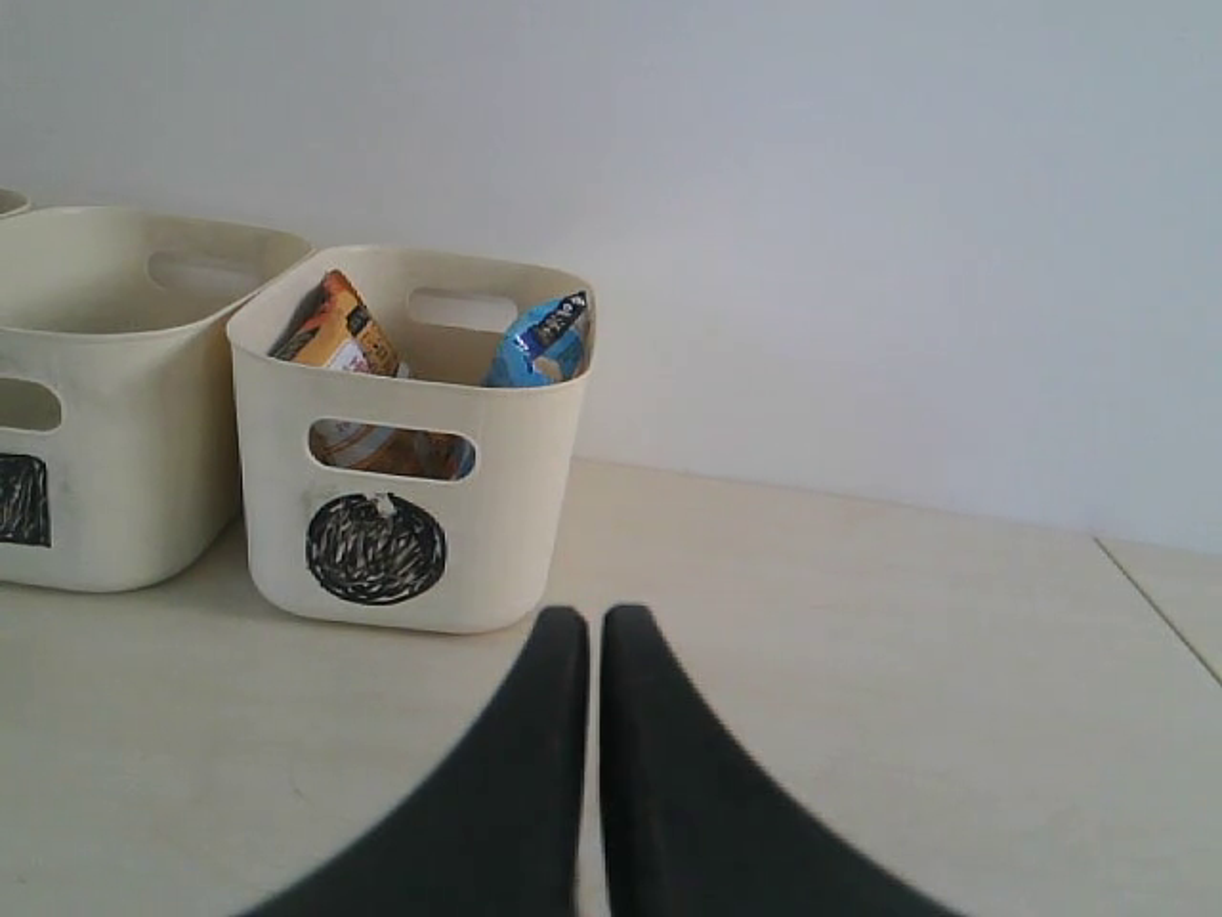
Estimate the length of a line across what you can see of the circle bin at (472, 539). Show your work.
Real size ≈ 15.7 cm
Opposite edges: (240, 420), (570, 457)
Size in the image = √((570 - 240)² + (457 - 420)²) = 332 px
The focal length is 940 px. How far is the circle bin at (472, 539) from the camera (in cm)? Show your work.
Distance from the camera = focal length · real size / size in the image = 940 · 15.7 / 332 = 44.5 cm
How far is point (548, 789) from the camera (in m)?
0.076
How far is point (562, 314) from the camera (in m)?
0.560
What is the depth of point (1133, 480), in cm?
68.7
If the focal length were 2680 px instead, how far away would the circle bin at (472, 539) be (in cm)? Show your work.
Distance from the camera = focal length · real size / size in the image = 2680 · 15.7 / 332 = 126.7 cm
